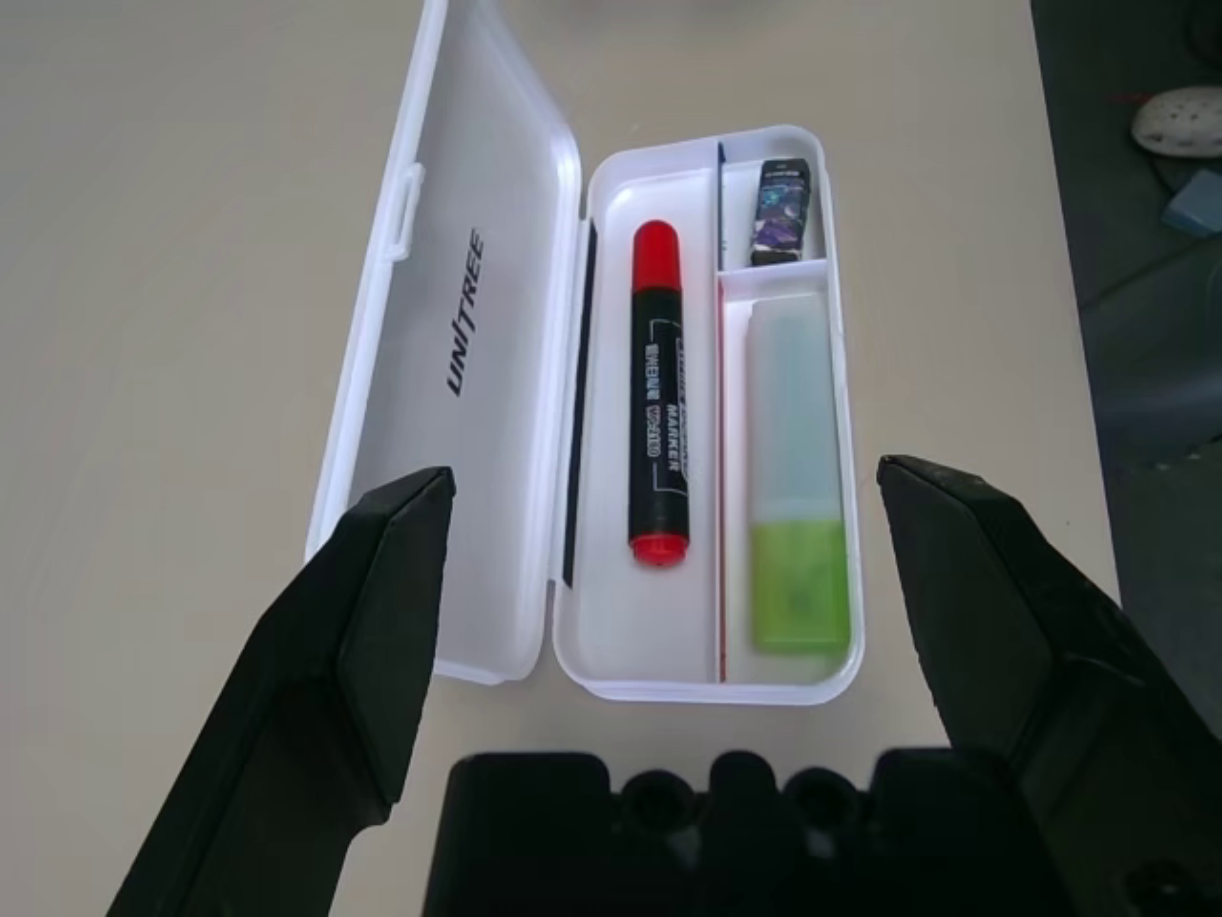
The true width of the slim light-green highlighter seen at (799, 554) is 2.6cm.
